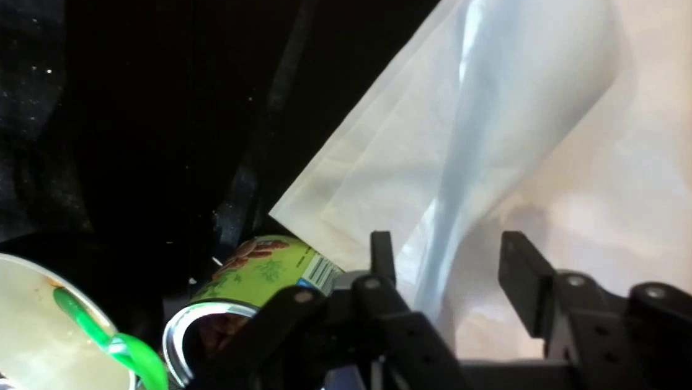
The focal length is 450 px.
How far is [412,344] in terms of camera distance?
91 mm

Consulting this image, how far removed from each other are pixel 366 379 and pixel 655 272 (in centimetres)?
15.8

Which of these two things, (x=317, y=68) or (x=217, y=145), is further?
(x=217, y=145)

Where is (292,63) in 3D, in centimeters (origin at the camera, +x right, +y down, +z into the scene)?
(-2.5, -6.2, 21.8)

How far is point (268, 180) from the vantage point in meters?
0.25

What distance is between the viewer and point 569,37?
0.555ft

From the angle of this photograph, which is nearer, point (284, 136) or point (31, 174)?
point (284, 136)

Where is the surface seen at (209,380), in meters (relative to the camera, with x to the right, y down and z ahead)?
(-0.027, 0.036, 0.089)

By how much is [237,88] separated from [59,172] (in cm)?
14.7

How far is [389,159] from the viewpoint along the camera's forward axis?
22.1cm

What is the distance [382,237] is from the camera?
0.16 meters

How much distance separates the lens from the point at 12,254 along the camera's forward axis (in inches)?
9.31

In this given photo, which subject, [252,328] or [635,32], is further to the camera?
[635,32]

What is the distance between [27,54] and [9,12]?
0.02m

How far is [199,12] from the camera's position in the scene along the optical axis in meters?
0.22

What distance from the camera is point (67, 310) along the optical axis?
0.29m

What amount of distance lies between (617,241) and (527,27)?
10.2 centimetres

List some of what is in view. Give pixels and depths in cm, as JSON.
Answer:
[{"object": "green can", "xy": [262, 270], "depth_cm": 23.2}]
